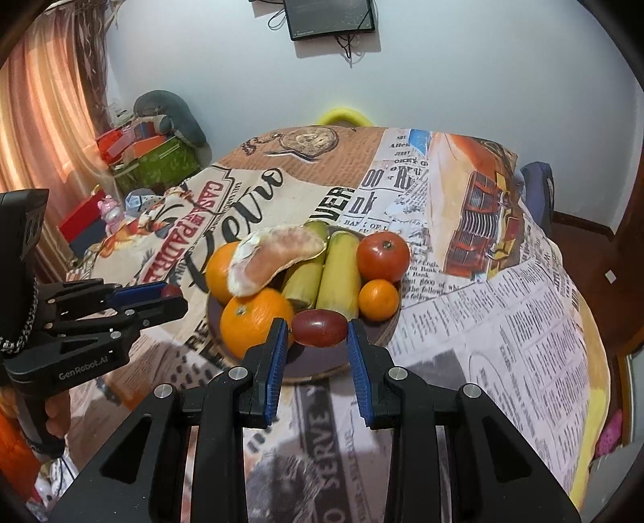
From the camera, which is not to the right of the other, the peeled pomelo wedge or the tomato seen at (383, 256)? the peeled pomelo wedge
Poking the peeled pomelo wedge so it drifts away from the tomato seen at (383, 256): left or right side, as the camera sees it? right
